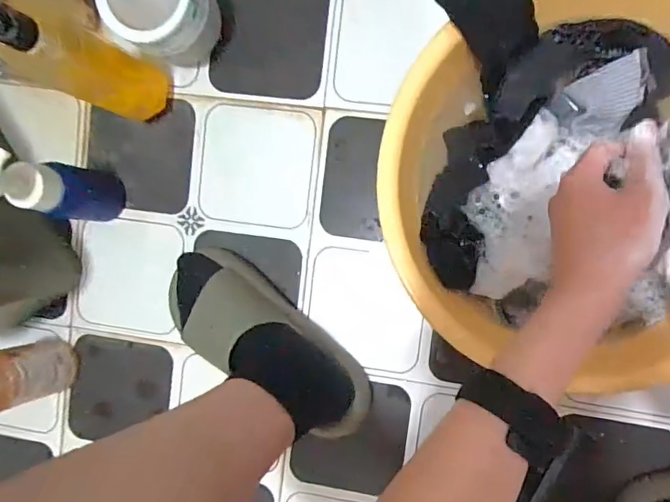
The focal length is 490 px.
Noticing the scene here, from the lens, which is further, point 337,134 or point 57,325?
point 57,325

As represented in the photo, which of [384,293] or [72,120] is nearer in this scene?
[384,293]

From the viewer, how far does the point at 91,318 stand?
661 millimetres

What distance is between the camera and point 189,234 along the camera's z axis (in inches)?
24.43

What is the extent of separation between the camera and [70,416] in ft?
2.261

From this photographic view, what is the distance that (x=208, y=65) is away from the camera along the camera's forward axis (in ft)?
2.013

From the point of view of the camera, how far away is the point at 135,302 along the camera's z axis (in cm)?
67.3

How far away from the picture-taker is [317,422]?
52.6 cm

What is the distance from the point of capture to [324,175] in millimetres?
581

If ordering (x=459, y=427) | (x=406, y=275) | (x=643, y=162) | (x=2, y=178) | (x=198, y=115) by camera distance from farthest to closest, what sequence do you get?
(x=198, y=115) > (x=2, y=178) > (x=406, y=275) > (x=643, y=162) > (x=459, y=427)

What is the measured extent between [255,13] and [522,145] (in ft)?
1.164

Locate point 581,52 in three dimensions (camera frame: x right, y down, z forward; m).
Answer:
(0.224, -0.180, 0.430)

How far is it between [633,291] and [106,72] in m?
0.574

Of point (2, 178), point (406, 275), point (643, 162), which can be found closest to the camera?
point (643, 162)

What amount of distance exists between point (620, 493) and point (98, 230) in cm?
67.5

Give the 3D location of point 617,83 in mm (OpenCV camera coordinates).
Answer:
(251, -149, 415)

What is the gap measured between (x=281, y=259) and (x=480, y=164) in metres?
0.368

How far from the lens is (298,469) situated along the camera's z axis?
0.574 metres

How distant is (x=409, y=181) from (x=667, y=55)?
25.8cm

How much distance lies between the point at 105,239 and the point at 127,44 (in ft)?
0.743

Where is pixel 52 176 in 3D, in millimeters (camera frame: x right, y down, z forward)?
(-282, -73, 551)

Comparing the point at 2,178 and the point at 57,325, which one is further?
the point at 57,325

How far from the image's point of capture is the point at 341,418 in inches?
20.92
